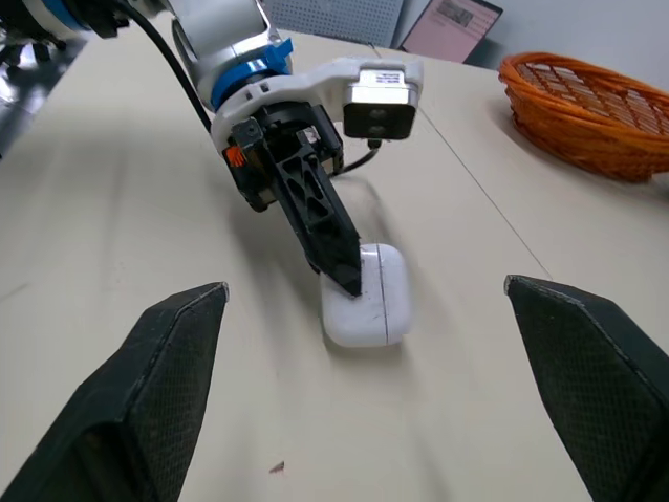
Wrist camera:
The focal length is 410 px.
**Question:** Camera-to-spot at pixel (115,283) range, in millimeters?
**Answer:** 222 mm.

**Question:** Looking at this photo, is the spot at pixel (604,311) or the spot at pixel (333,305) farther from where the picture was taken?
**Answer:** The spot at pixel (333,305).

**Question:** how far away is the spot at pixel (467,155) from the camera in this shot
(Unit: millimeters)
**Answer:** 451 mm.

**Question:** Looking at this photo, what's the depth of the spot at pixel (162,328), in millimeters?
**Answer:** 72 mm.

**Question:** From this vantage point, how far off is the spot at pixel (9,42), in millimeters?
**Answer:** 265 mm.

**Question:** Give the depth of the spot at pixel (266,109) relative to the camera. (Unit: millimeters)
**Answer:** 212 mm.

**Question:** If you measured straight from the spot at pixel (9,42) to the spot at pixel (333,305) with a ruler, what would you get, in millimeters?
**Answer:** 273 mm.

